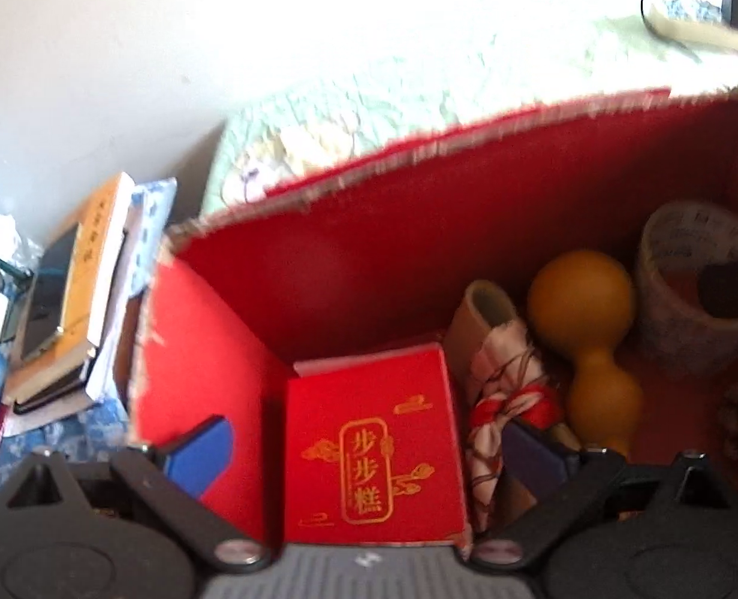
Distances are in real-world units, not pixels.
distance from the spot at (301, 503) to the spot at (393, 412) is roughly 6 centimeters
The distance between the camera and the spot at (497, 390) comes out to 19 centimeters.
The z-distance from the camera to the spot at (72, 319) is 34 centimeters.
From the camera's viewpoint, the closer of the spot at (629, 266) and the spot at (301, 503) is the spot at (301, 503).
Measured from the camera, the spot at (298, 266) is 20 centimeters away.
